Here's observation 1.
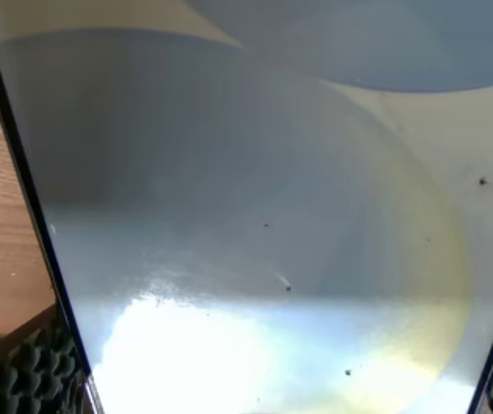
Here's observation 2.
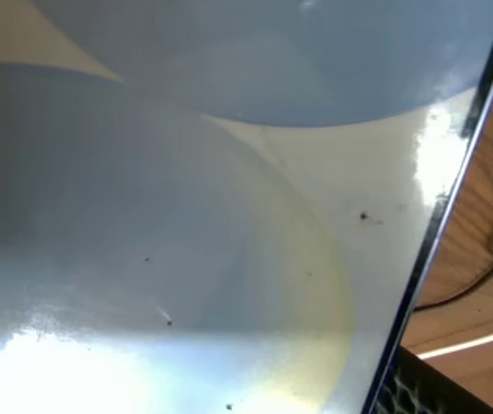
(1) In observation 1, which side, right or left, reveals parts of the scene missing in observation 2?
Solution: Left.
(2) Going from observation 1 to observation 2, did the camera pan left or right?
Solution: Right.
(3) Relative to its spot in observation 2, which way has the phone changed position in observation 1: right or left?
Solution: Right.
